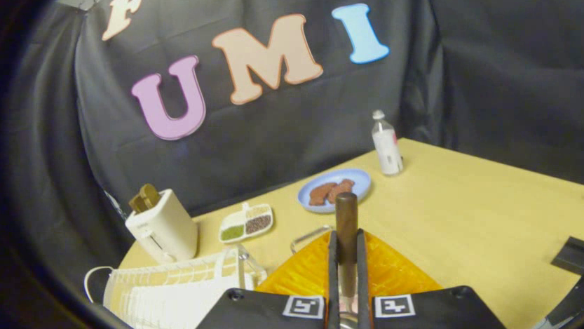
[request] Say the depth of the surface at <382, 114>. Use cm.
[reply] About 57.4 centimetres
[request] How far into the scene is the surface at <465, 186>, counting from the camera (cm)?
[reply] About 40.4 centimetres
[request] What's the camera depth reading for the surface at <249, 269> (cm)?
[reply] About 40.4 centimetres
